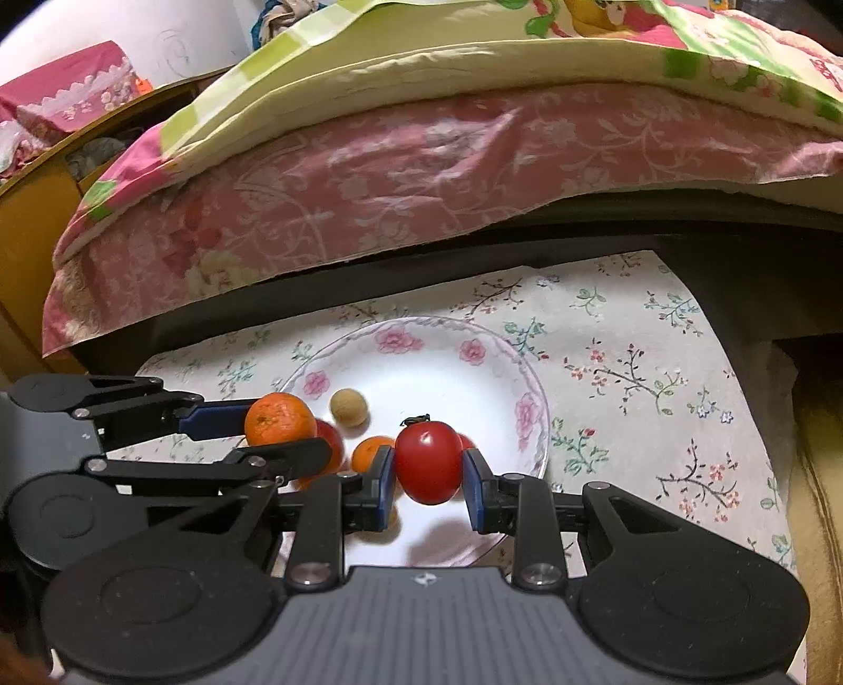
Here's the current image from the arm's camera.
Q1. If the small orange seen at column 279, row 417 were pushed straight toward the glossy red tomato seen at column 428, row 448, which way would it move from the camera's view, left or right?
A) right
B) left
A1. A)

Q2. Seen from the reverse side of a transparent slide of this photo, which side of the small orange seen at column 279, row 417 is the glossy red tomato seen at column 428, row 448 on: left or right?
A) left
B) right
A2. A)

